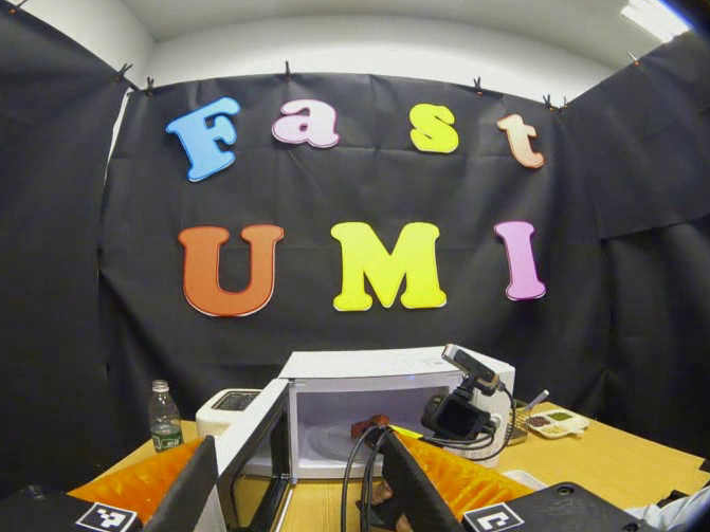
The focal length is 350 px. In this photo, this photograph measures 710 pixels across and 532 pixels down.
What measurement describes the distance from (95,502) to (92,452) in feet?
3.120

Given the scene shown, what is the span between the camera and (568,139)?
112.8 centimetres

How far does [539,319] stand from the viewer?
3.198 ft

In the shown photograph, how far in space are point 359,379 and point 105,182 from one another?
0.987 m

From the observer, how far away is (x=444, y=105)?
111.3 cm

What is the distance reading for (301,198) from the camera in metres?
0.971

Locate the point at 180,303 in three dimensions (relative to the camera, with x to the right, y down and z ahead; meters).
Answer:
(-0.480, 0.111, 0.840)

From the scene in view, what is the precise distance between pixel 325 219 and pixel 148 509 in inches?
37.09

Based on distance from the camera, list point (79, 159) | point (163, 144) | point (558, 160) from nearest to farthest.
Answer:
1. point (79, 159)
2. point (163, 144)
3. point (558, 160)

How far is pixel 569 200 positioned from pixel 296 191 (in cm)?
98.3

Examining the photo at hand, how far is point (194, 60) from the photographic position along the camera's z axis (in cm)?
103.8

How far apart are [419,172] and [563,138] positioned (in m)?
0.739

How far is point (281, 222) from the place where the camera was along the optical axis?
0.951 meters

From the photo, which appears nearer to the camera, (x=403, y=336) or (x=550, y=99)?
(x=403, y=336)

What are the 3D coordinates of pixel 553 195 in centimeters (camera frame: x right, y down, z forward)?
(72.7, -30.1, 105.5)

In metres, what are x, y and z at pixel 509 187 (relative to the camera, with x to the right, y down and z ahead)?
(0.539, -0.311, 1.060)

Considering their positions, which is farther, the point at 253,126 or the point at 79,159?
the point at 253,126

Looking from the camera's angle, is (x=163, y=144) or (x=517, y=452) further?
(x=163, y=144)

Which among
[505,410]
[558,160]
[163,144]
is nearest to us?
[505,410]

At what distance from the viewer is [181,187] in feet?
2.989

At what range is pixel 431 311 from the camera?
95.0 cm

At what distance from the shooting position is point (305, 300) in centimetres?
91.6

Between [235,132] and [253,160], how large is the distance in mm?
139
